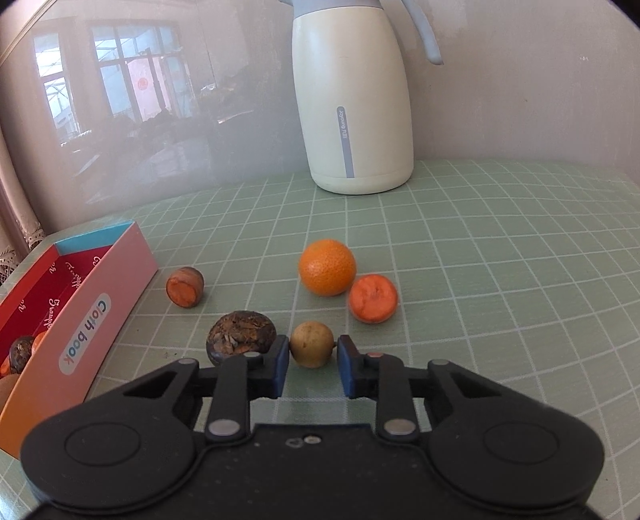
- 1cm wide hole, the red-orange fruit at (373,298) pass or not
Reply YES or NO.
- NO
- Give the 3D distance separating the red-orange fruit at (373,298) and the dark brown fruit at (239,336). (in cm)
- 8cm
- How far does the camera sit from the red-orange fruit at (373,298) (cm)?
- 17cm
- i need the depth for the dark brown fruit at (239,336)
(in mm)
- 159mm
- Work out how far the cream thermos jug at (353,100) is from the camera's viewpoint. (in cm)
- 26cm
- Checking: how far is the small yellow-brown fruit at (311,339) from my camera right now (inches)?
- 5in
